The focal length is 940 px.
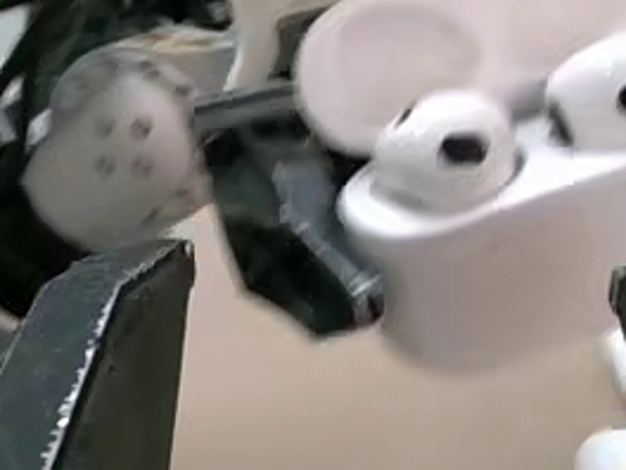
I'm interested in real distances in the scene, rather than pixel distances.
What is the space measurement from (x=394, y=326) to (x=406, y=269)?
0.040 feet

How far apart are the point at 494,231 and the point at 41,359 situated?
0.07m

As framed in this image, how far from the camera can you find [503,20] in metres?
0.12

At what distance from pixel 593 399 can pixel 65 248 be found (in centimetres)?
20.8

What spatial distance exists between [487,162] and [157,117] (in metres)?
0.17

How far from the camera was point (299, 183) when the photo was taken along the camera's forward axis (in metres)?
0.15

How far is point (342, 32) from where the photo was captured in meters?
0.12

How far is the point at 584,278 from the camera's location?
0.13 meters

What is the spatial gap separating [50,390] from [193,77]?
0.21m

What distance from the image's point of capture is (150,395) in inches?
3.16

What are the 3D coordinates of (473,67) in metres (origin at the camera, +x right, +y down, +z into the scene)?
(0.021, -0.022, 0.125)

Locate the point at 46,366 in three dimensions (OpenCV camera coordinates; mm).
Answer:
(-19, 10, 69)

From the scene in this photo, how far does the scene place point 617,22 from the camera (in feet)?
0.41

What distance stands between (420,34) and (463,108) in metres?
0.01

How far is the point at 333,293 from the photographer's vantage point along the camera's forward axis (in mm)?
131

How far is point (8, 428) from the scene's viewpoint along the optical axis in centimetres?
6.4

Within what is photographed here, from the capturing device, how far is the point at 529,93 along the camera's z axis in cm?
12.7

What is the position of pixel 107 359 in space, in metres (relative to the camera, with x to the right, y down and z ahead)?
(-0.015, 0.009, 0.070)
